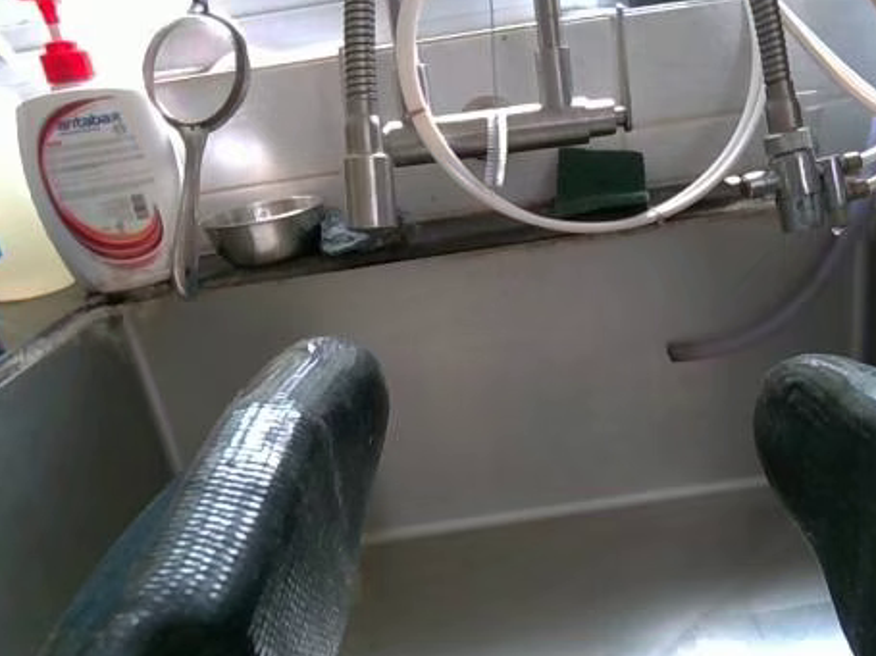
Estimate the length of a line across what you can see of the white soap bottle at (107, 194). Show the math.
Physical span ≈ 15.8 cm
Edges: (72, 41), (129, 287)
Span in pixels = sqrt((129 - 72)^2 + (287 - 41)^2) = 253 px
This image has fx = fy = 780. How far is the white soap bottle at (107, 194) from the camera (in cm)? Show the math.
Depth = focal length * physical span / span in pixels = 780 * 15.8 / 253 = 48.7 cm
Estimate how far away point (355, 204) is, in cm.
33.5
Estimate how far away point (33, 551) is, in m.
0.407
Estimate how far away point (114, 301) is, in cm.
52.4
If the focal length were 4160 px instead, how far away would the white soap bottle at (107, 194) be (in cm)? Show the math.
Depth = focal length * physical span / span in pixels = 4160 * 15.8 / 253 = 259.8 cm
